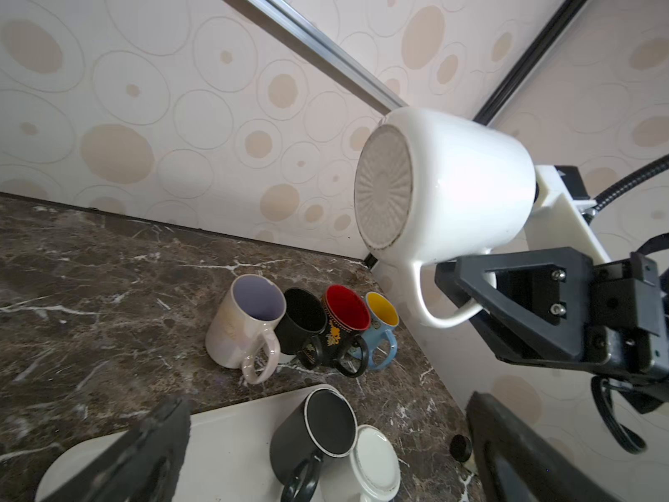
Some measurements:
Prompt: Scanning this photo from top to bottom, which do you reach first, the black mug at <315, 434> or the handle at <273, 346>?
Response: the handle

Prompt: Suppose the image is rotated 180 degrees. Which of the black mug or the handle would end up nearer the top edge?
Response: the black mug

Prompt: Panning which way, right or left, would bring the tray at <231, 431> through the centre of the view before it exits?
Response: left

